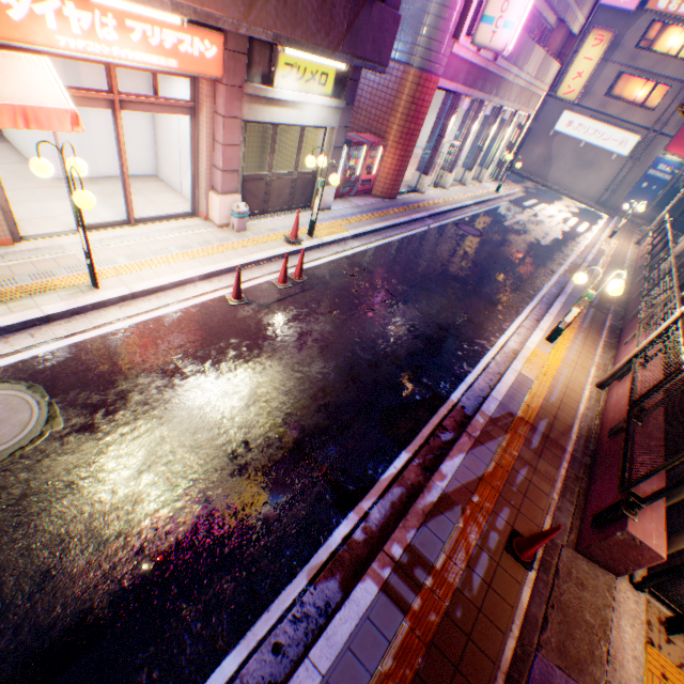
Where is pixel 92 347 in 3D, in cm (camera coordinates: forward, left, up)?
(569, 415, -10)

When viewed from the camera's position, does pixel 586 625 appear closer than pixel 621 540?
Yes

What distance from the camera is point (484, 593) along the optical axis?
169 inches

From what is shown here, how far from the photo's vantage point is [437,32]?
1145cm

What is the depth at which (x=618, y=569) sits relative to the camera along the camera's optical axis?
4.64 meters

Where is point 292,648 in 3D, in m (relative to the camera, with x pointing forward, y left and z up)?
(3.60, 0.52, -3.22)

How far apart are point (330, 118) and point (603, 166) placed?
30141mm

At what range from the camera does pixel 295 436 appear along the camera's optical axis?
5.48 m

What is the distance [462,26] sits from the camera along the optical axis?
11469 mm

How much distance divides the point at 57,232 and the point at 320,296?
580 cm

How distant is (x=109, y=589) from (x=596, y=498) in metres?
6.72

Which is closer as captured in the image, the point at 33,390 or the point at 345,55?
the point at 33,390

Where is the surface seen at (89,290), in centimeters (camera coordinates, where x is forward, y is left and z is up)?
(634, 468, 96)

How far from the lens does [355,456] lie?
5492 millimetres

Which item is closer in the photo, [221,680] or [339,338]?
[221,680]

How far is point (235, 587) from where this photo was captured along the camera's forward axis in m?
3.86

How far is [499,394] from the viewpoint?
7266 millimetres

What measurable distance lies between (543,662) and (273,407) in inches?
183

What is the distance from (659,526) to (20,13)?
11220mm

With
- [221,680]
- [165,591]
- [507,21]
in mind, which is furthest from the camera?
[507,21]

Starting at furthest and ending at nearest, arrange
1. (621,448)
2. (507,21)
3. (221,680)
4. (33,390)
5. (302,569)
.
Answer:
(507,21) → (621,448) → (33,390) → (302,569) → (221,680)

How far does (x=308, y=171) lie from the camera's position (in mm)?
10828

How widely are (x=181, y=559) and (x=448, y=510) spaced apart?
3570 millimetres
